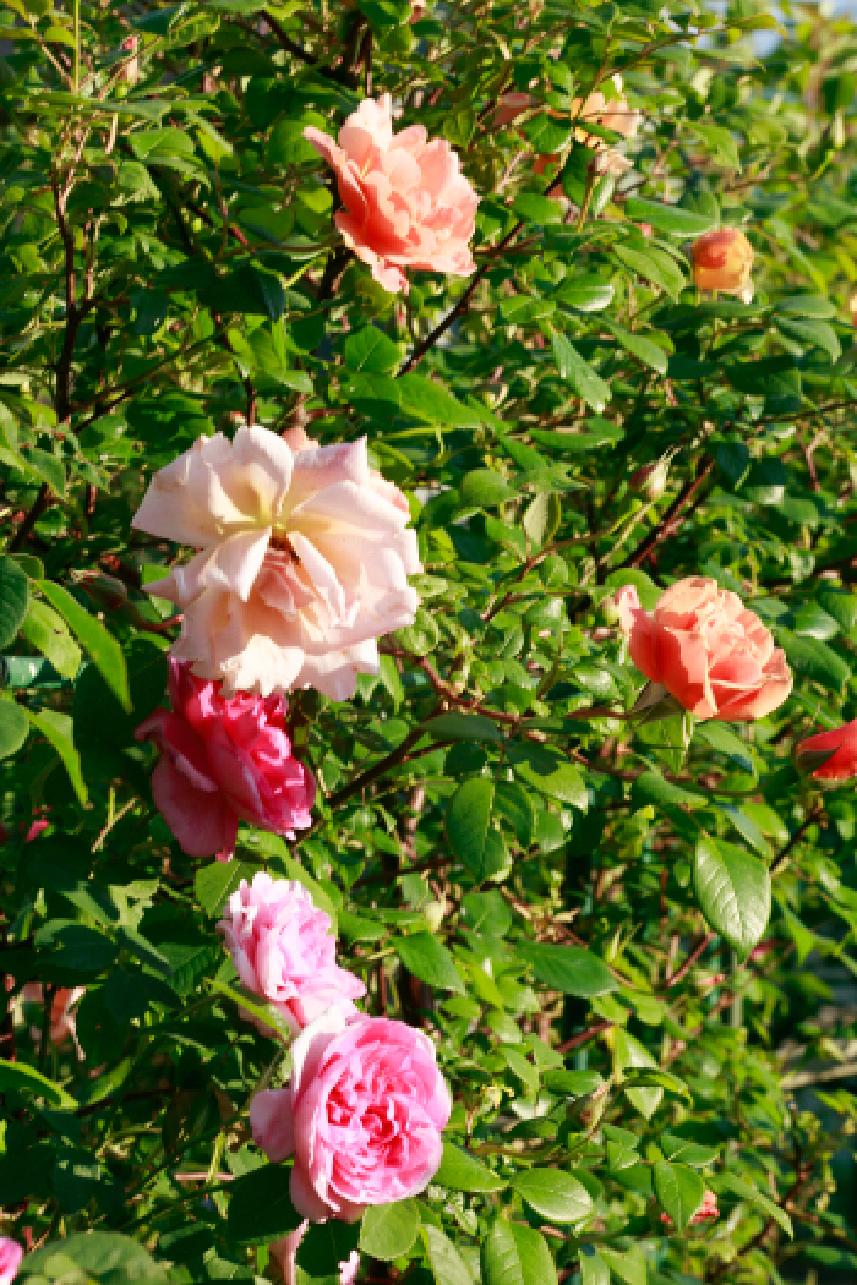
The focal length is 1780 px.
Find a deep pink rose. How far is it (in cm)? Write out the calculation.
Location: (356, 1117)
Edges: (312, 1220), (395, 1021)
Apparent size = sqrt((395 - 312)^2 + (1220 - 1021)^2) = 216 px
Real size ≈ 7.4 cm
Depth = focal length * real size / apparent size = 1780 * 7.4 / 216 = 61.0 cm
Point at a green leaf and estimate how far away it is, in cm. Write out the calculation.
Location: (91, 640)
Edges: (50, 581), (130, 711)
Apparent size = sqrt((130 - 50)^2 + (711 - 581)^2) = 153 px
Real size ≈ 4.8 cm
Depth = focal length * real size / apparent size = 1780 * 4.8 / 153 = 55.8 cm
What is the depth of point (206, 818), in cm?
66.0
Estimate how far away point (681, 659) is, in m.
0.68
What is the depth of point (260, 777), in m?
0.65
